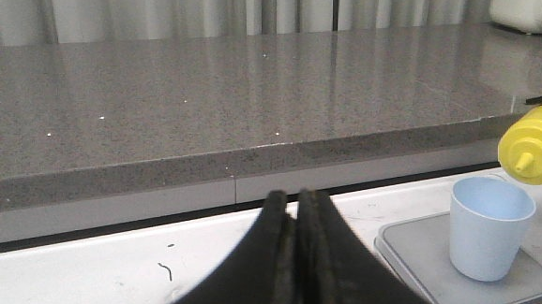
The depth of the cup is 17 inches.
A ruler laid along the cup would read about 4 inches.
The estimated distance from the scale at column 469, row 284 to the cup at column 489, row 227 is 3 inches.
From the viewpoint of this photo, the scale is 18 inches away.
